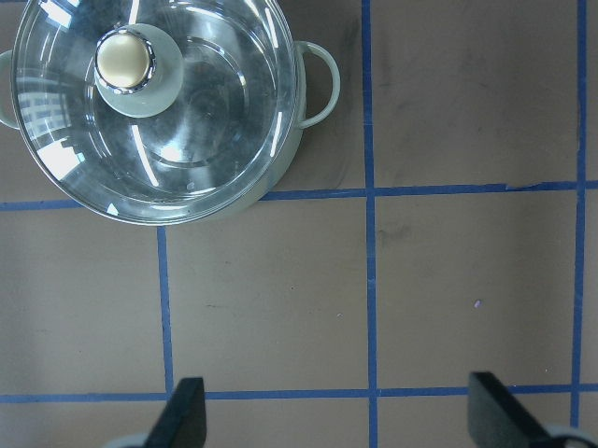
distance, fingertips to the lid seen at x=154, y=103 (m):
0.246
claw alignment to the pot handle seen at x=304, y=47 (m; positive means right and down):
[-0.010, -0.187]
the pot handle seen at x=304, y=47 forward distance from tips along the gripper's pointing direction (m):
0.220
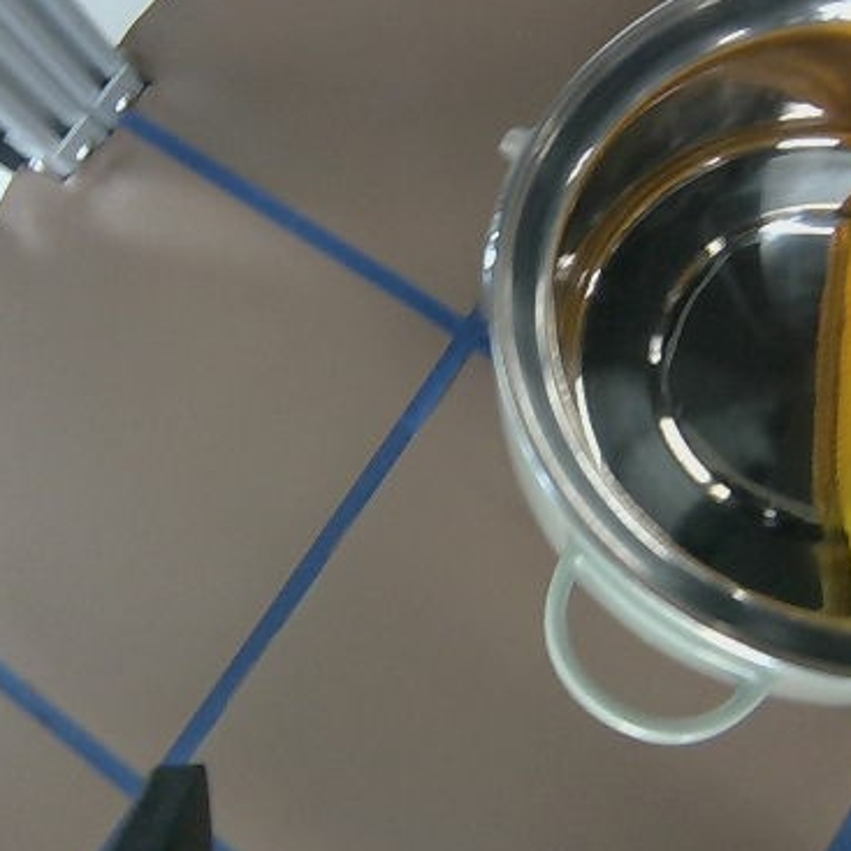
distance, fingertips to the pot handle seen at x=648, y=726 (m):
0.167
